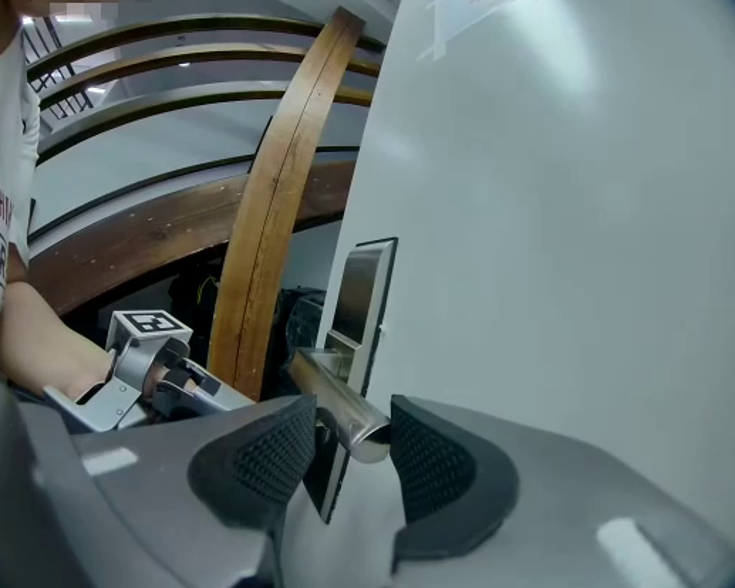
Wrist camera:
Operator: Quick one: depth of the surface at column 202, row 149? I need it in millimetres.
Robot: 1413
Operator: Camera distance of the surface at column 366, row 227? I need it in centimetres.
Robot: 24.3
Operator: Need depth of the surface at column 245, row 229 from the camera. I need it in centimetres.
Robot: 48.5
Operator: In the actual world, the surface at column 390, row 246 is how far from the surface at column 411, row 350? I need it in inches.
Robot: 3.8
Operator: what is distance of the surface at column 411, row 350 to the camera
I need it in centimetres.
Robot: 16.0
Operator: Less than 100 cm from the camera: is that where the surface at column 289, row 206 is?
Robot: yes
